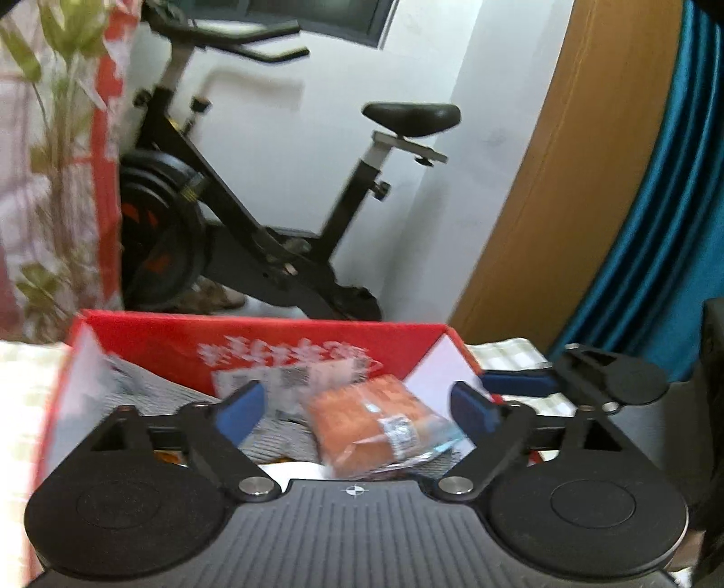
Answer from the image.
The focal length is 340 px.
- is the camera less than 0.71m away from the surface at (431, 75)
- No
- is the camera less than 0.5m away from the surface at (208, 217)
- No
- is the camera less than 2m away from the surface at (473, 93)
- Yes
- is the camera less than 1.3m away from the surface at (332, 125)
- Yes
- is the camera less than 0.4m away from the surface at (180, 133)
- No
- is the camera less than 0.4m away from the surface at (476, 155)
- No
